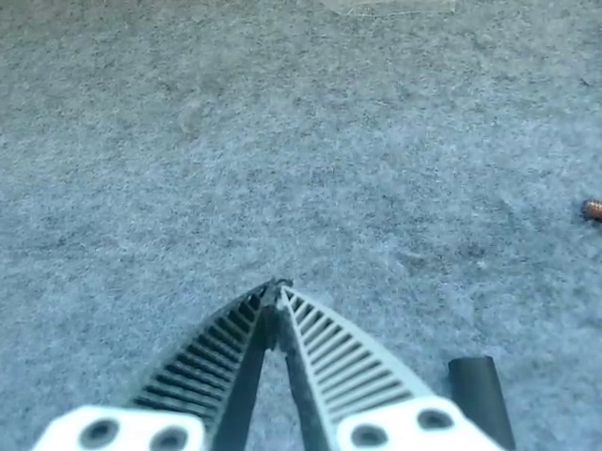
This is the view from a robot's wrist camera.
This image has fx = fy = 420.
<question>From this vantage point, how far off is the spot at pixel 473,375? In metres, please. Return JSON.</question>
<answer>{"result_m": 0.167}</answer>
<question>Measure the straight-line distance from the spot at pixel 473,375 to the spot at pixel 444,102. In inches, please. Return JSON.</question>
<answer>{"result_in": 6.0}</answer>
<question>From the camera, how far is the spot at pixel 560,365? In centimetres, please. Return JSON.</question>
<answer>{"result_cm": 17.8}</answer>
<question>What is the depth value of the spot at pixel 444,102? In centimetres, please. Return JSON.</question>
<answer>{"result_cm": 24.5}</answer>
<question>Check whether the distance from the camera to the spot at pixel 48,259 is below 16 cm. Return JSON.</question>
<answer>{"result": false}</answer>
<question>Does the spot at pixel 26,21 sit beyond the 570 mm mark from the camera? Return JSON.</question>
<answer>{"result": false}</answer>
